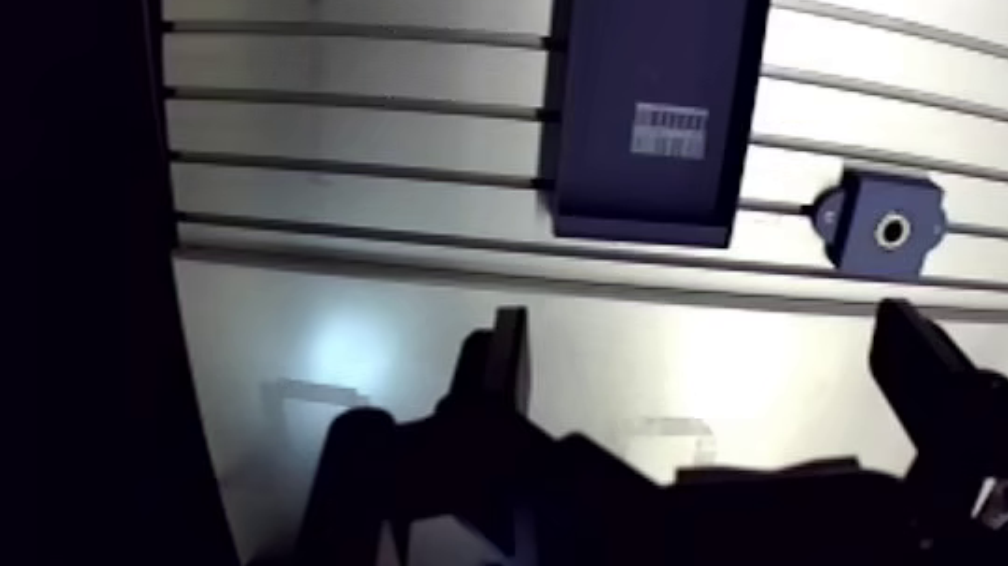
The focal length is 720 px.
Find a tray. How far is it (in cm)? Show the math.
Location: (622, 14)
Endpoints: (547, 76), (753, 99)
Span in the image = sqrt((753 - 547)**2 + (99 - 76)**2) = 207 px
True span ~ 14.0 cm
Distance from the camera = focal length * true span / span in the image = 720 * 14.0 / 207 = 48.7 cm
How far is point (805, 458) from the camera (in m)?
0.613
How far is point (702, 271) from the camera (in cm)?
54.0
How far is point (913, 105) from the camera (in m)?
0.489
